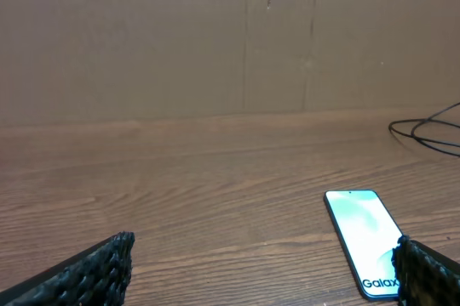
Right now, the phone is 271 mm from the gripper tips.
